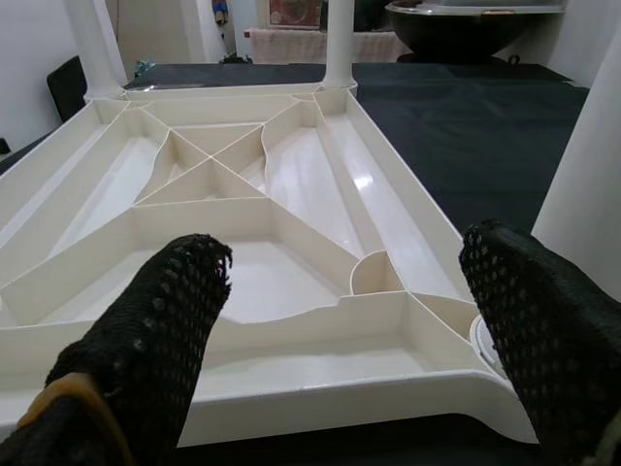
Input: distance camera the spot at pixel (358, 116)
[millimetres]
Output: About 441 mm
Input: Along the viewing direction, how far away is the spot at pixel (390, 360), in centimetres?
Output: About 17.8 cm
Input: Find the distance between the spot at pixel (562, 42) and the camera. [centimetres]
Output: About 81.1 cm
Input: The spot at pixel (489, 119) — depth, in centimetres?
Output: About 50.3 cm
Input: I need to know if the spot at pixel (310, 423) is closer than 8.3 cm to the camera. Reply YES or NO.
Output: NO
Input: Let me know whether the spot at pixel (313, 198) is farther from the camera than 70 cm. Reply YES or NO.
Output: NO
